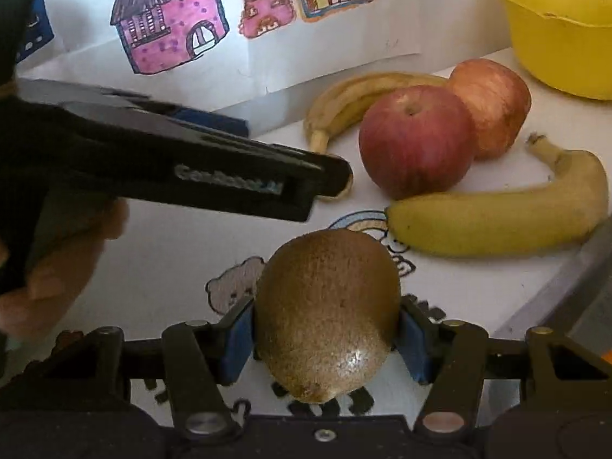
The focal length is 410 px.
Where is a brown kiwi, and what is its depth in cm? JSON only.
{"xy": [327, 291], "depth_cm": 11.5}
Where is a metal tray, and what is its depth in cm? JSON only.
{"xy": [611, 301], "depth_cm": 15.6}
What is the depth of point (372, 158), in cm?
22.1
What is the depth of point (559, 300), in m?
0.152
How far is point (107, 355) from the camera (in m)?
0.072
